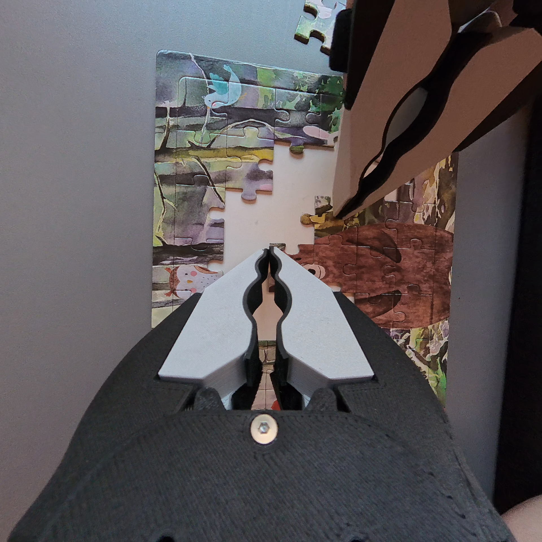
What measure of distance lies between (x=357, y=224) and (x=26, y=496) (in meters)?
0.275

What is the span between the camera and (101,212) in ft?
0.463

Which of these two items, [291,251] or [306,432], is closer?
[306,432]

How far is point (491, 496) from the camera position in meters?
0.185

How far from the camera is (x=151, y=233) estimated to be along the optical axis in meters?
0.146

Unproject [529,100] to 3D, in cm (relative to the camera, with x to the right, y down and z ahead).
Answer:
(10.8, -7.2, 9.5)

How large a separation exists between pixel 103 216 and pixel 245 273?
4.10 inches

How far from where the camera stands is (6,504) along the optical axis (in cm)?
13.9

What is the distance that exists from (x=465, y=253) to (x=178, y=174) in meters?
0.218

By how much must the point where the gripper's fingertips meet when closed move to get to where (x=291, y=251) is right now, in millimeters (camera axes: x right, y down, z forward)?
(15, 0, 6)

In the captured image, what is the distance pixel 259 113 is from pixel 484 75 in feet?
0.377

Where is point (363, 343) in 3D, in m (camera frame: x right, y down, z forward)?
(0.030, 0.024, 0.074)

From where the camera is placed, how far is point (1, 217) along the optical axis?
5.27 inches

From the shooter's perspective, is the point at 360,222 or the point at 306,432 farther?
the point at 360,222

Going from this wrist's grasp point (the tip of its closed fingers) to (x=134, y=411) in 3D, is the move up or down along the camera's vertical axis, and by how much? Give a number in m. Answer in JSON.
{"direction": "down", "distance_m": 0.050}

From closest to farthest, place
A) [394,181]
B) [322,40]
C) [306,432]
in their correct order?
1. [306,432]
2. [394,181]
3. [322,40]

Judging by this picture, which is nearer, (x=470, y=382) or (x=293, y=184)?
(x=293, y=184)

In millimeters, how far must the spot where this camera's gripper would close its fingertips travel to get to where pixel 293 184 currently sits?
49

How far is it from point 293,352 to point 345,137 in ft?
0.351

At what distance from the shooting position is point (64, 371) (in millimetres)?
141

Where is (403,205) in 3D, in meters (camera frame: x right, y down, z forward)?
(0.098, -0.049, 0.168)

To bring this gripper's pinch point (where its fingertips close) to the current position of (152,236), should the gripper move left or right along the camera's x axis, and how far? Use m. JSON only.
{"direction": "left", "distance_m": 0.075}

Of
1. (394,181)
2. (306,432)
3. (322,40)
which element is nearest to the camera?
(306,432)

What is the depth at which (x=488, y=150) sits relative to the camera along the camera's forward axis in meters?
0.176

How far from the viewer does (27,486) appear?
140mm

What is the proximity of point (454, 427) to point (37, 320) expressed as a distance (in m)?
0.303

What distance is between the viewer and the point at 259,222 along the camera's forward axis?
0.156 m
